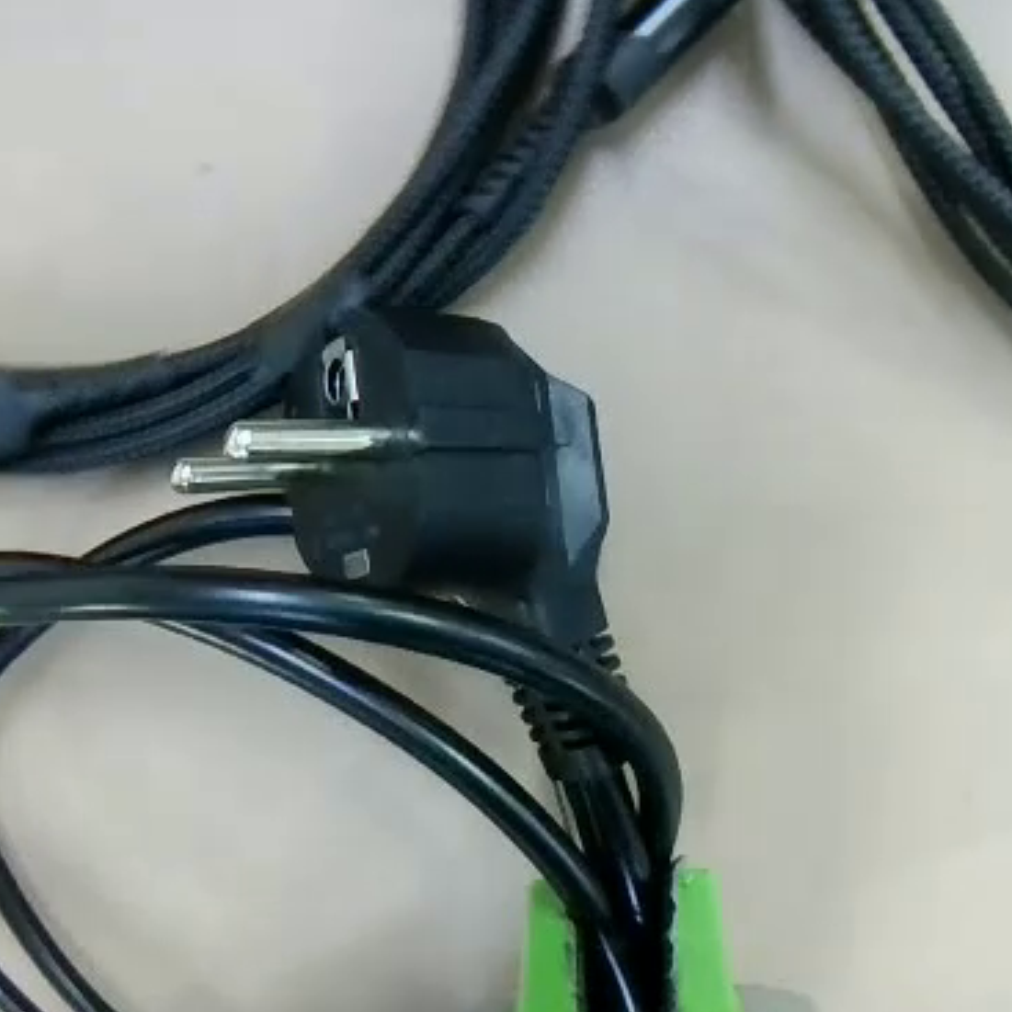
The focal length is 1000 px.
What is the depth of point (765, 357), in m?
0.138
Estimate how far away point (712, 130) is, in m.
0.128
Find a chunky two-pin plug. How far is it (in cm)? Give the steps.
Location: (434, 464)
Endpoints: (379, 587), (453, 318)
Apparent span = √((453 − 379)² + (587 − 318)²) = 279 px
Physical span ≈ 3.6 cm
Depth = focal length × physical span / apparent span = 1000 × 3.6 / 279 = 12.9 cm
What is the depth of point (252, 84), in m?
0.138
